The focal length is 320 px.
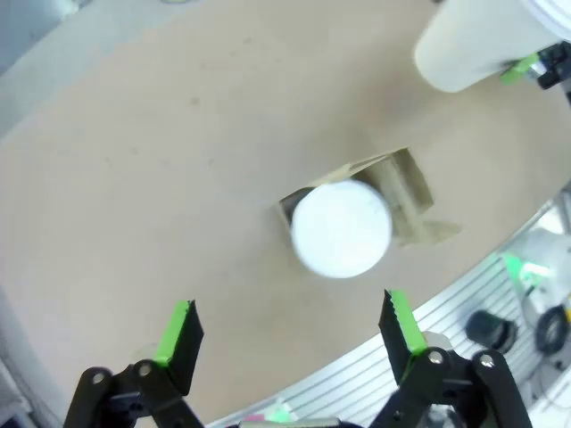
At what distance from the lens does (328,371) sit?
61.6 centimetres

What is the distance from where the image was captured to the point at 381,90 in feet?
1.530

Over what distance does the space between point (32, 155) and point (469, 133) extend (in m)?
0.747

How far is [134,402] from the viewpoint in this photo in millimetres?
91

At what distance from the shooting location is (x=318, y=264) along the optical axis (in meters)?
0.291

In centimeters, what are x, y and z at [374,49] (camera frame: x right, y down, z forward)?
(14.5, -27.7, 46.5)

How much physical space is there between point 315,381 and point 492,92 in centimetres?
67.2

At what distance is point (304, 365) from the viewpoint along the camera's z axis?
0.460 m

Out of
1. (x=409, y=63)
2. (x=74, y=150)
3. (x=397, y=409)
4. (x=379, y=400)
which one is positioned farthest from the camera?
(x=379, y=400)

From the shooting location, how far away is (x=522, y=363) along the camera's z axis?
657 millimetres

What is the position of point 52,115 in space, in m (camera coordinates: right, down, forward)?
(-0.390, -0.173, 0.422)

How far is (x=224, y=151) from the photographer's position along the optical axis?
0.448 metres

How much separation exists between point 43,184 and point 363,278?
534 millimetres

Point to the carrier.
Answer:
[406,192]

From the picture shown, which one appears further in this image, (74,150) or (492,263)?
(492,263)

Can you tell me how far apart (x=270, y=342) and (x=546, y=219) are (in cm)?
74.6

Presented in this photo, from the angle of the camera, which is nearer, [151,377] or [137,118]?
[151,377]

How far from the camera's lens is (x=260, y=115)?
1.480 feet
